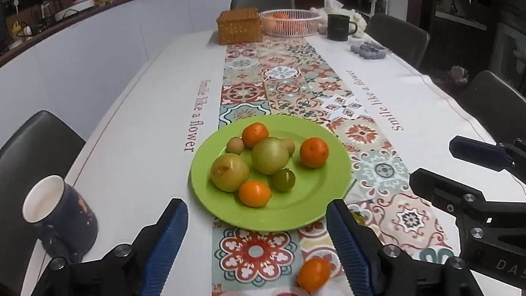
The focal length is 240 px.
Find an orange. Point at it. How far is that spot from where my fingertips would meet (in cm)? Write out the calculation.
Where the fingertips would meet: pixel (256, 203), depth: about 13.1 cm
Orange: pixel (313, 150), depth: about 32.1 cm
Forward = object depth - fingertip depth = 32.1 - 13.1 = 19.0 cm
Right of the fingertips: about 7.6 cm
Down from the fingertips: about -2.1 cm
Distance = sqrt(forward^2 + right^2 + down^2) = sqrt(19.0^2 + 7.6^2 + (-2.1)^2) = 20.6 cm
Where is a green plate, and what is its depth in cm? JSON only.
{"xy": [298, 207], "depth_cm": 27.9}
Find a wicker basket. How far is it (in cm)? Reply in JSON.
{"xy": [238, 26], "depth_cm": 81.1}
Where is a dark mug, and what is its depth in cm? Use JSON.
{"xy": [338, 22], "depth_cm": 79.8}
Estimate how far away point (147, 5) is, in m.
1.598
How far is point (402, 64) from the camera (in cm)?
66.1
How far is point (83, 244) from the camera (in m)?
0.232
